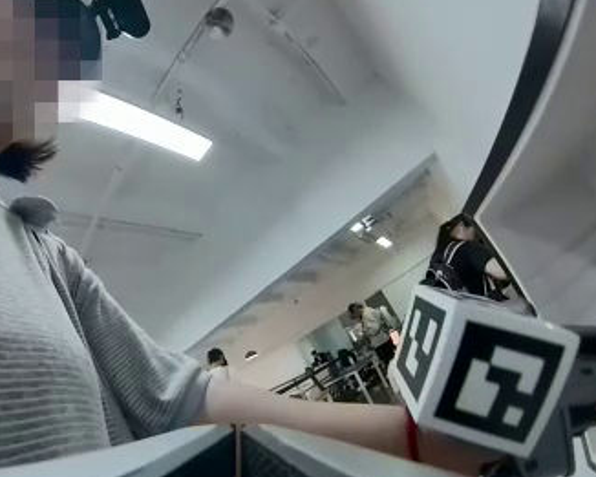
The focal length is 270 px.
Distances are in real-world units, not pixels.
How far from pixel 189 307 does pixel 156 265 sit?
30.84 inches

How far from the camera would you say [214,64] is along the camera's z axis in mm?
1915

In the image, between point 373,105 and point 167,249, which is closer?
point 373,105

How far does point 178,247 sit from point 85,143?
1969mm

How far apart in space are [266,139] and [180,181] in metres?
0.96

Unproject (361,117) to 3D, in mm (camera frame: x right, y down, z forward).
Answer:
(638, -1186, 2739)

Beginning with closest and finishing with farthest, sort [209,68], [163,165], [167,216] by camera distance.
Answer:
[209,68] < [163,165] < [167,216]

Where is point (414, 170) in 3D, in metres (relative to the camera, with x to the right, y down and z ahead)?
(1.066, -0.629, 2.563)

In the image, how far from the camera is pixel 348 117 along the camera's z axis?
109.80 inches

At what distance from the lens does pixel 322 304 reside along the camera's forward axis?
4750mm

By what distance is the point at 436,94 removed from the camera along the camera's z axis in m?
1.96

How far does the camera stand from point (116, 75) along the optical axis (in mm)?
1502

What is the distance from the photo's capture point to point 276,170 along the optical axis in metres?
3.07

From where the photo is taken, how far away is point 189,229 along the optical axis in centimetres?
329.9

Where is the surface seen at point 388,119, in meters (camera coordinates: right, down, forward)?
(0.874, -1.129, 2.630)

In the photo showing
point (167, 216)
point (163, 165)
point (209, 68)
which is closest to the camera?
point (209, 68)

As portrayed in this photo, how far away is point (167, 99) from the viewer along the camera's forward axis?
186.0 centimetres

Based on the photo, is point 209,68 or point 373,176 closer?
point 209,68

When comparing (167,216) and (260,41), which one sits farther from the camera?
(167,216)

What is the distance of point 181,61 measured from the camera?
1557 millimetres

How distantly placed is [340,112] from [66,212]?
289.6 centimetres

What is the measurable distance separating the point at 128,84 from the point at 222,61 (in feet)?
2.33

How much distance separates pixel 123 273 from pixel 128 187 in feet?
5.01
